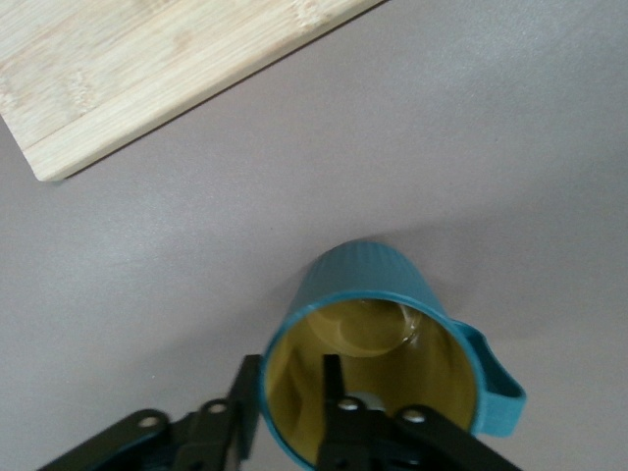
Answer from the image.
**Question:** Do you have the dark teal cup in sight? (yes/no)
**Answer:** Yes

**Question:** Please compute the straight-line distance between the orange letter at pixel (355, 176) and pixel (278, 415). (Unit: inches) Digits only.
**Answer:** No orange letter in view

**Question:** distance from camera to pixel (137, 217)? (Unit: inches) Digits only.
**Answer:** 9.4

